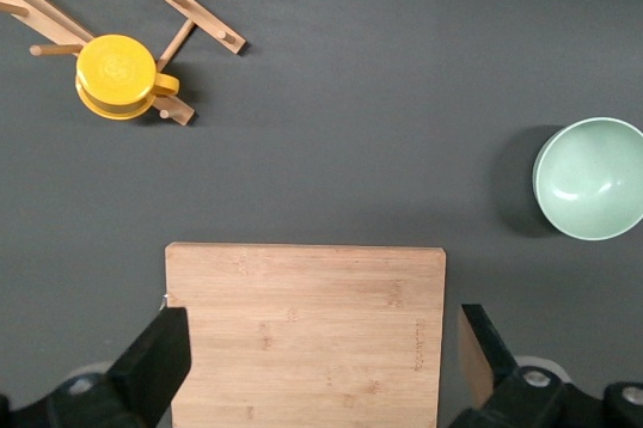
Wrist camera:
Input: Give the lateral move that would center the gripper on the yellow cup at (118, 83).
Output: 210mm to the left
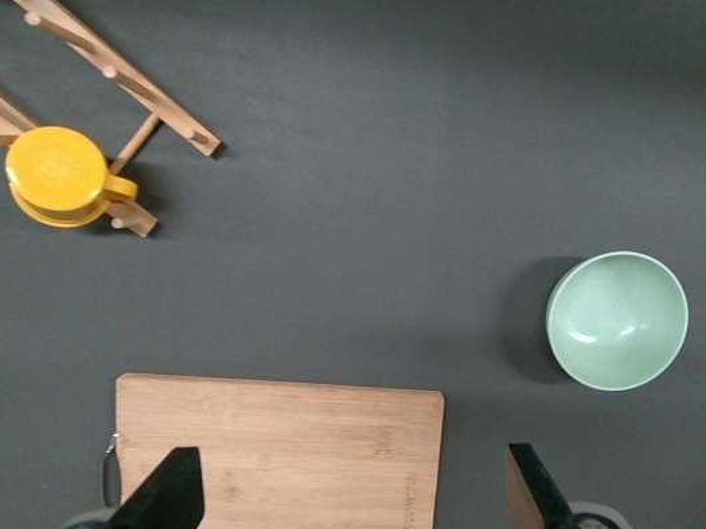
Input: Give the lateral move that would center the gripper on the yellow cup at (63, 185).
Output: 245mm to the left
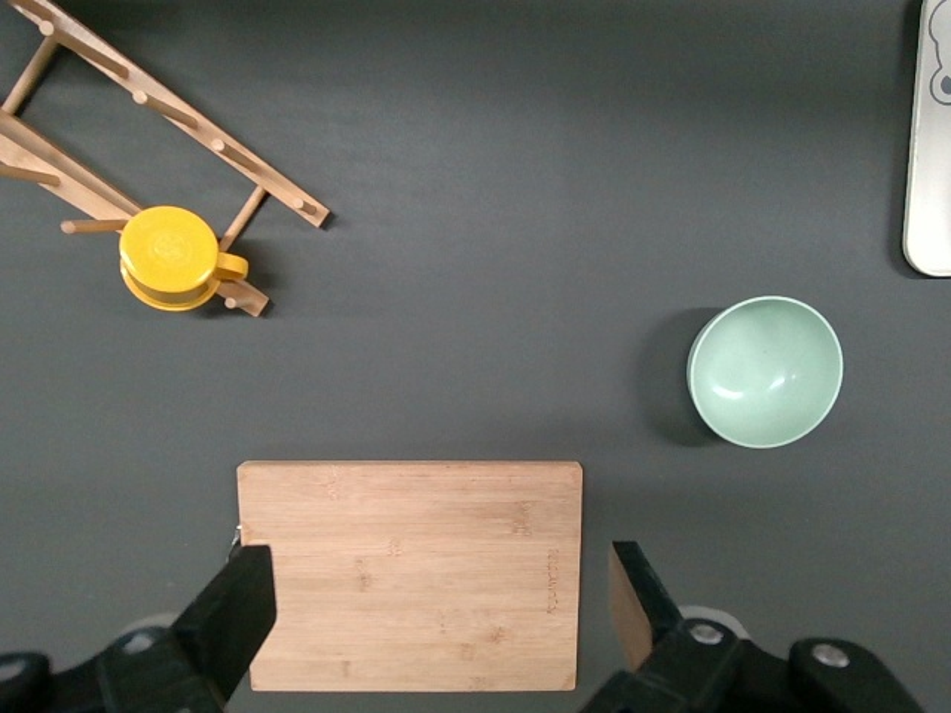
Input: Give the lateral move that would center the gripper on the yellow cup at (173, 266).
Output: 223mm to the left
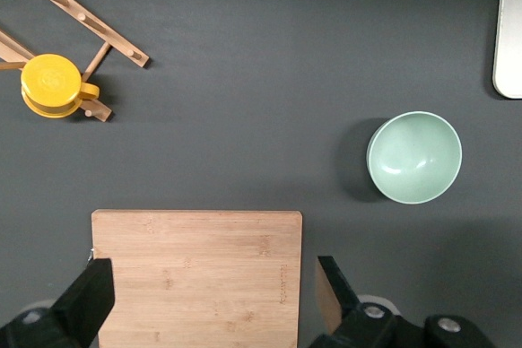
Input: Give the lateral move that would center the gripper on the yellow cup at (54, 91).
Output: 217mm to the left
